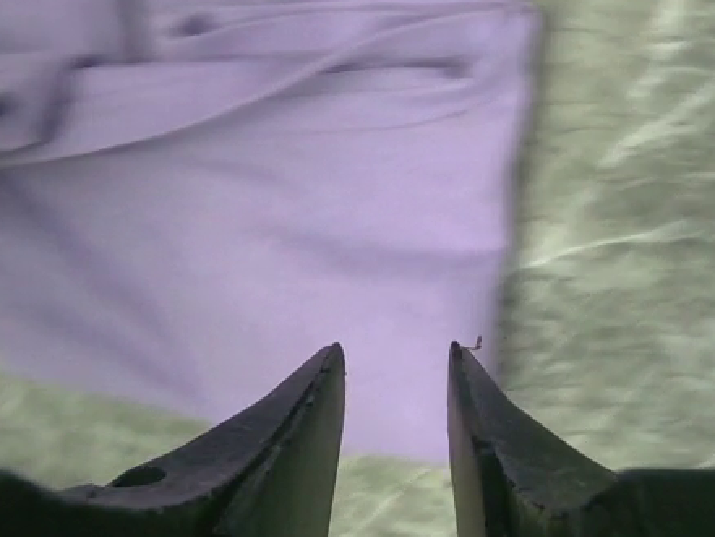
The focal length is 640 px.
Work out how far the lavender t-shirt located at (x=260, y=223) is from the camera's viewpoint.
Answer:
24.9 centimeters.
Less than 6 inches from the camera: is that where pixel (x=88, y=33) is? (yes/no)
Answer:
No.
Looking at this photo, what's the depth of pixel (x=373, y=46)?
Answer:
21.5 centimeters.
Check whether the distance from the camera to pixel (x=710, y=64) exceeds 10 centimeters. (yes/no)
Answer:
Yes.
